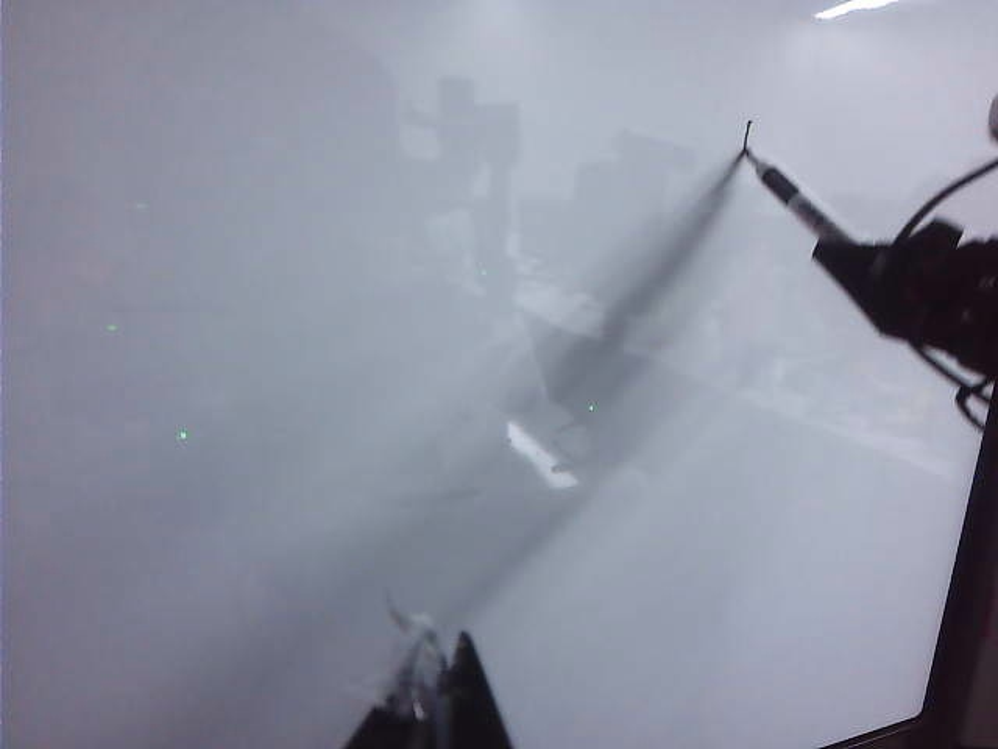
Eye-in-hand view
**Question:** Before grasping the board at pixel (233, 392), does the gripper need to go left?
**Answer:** yes

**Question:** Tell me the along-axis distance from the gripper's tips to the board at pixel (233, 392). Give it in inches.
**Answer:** 10.3 inches

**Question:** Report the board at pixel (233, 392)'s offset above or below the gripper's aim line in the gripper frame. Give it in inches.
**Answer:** 4.4 inches down

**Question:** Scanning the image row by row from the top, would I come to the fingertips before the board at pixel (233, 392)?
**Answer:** no

